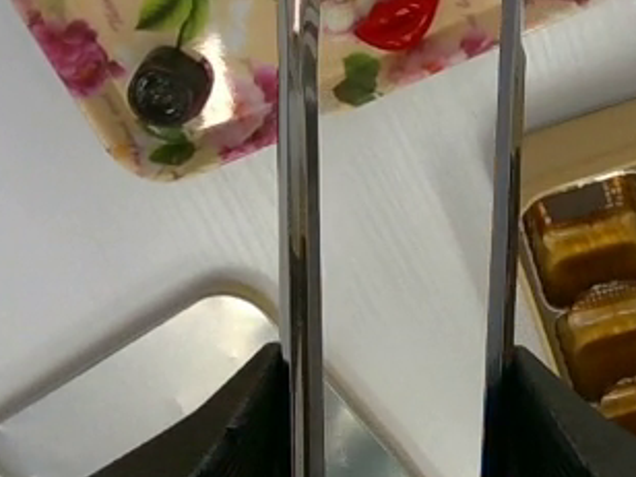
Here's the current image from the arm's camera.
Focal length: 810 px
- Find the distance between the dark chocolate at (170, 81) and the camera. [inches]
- 11.8 inches or so.
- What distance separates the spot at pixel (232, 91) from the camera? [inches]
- Approximately 12.2 inches.
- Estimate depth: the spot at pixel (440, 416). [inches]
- It's 14.4 inches away.
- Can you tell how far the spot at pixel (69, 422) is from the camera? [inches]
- About 15.6 inches from the camera.
